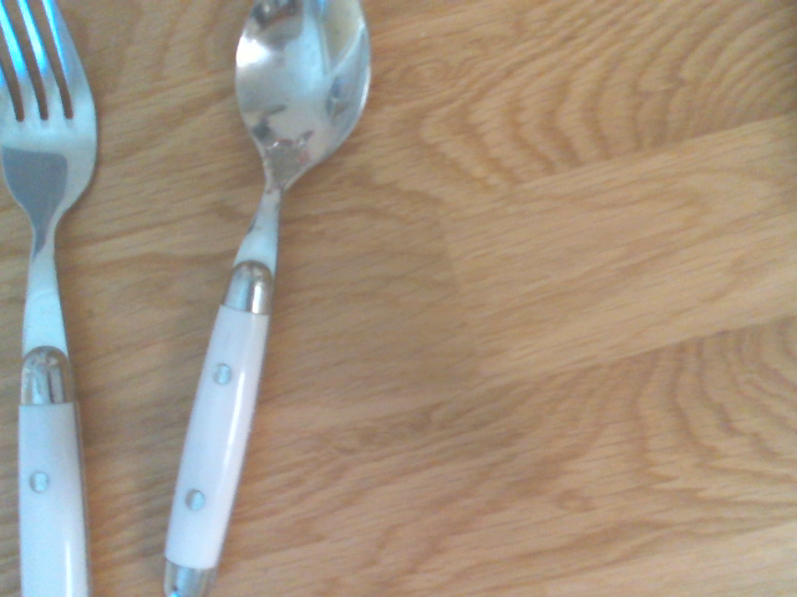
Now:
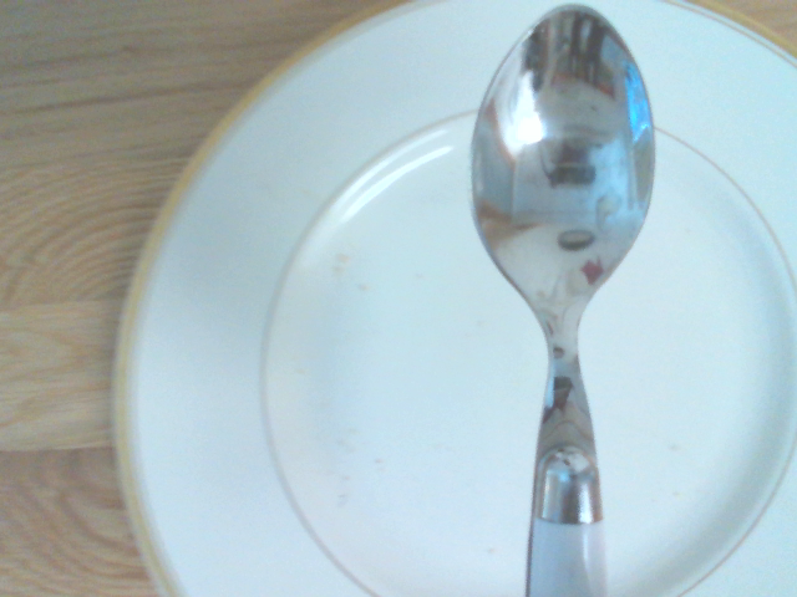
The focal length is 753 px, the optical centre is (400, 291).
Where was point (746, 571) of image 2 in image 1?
out of view
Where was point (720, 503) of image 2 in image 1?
out of view
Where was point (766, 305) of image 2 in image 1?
out of view
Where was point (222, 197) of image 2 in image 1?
out of view
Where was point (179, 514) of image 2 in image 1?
out of view
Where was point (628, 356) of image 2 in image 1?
out of view
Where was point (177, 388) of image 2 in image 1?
out of view
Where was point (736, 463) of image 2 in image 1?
out of view
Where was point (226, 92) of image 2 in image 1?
out of view
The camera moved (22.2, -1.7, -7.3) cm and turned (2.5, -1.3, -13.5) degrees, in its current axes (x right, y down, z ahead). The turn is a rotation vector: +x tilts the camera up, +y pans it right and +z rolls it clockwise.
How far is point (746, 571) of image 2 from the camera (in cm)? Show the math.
Same point in image 1: out of view, so can't triangulate
Estimated depth ~ 24.1 cm
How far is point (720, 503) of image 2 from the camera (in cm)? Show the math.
Same point in image 1: out of view, so can't triangulate
Estimated depth ~ 24.6 cm
